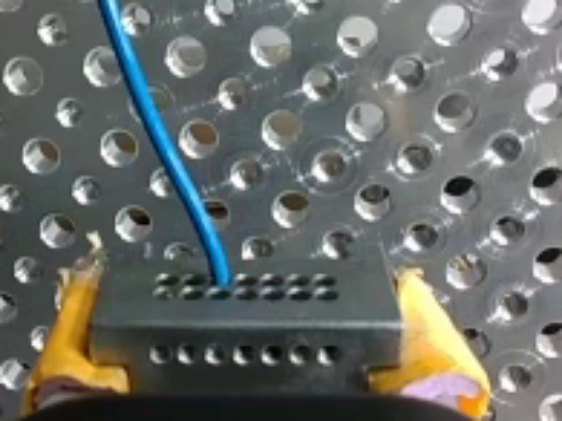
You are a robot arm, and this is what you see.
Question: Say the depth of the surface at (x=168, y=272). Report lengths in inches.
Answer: about 4.9 in

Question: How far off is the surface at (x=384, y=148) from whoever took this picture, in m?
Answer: about 0.205 m

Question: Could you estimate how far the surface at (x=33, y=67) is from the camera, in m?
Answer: about 0.204 m

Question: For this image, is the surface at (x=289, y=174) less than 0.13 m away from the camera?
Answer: no

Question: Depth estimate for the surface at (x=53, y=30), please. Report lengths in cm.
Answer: about 20.2 cm

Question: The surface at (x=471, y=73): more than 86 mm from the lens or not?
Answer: yes

